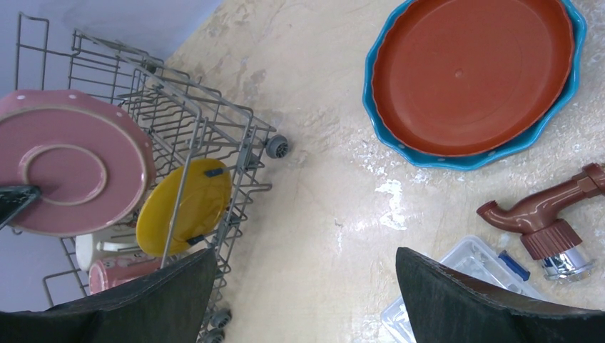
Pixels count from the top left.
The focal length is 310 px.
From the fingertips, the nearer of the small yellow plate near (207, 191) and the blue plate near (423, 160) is the blue plate.
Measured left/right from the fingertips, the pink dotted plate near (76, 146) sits 264 millimetres left.
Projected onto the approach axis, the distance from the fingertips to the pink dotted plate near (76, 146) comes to 206 millimetres.
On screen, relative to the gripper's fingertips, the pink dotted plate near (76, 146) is higher.
